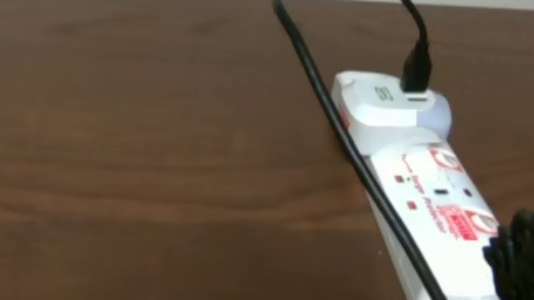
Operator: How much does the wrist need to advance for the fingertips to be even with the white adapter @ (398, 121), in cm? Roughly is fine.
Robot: 23 cm
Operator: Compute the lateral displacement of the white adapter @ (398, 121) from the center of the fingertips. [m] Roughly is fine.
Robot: right 0.11 m
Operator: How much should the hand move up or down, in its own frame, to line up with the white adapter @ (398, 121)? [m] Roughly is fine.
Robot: down 0.10 m
